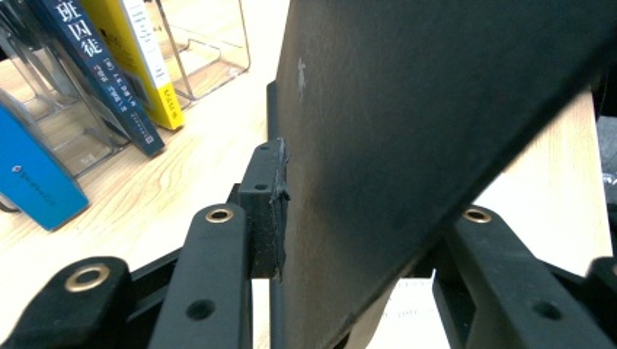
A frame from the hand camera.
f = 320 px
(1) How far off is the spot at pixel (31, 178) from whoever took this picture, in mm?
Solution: The camera is 177 mm from the spot at pixel (31, 178).
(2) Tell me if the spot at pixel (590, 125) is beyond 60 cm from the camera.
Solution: no
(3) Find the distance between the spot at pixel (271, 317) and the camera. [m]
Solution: About 0.158 m.
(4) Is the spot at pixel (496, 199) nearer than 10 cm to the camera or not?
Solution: no
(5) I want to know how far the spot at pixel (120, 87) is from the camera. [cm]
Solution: That's 20.1 cm.
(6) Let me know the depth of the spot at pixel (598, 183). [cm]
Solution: Around 22.0 cm.
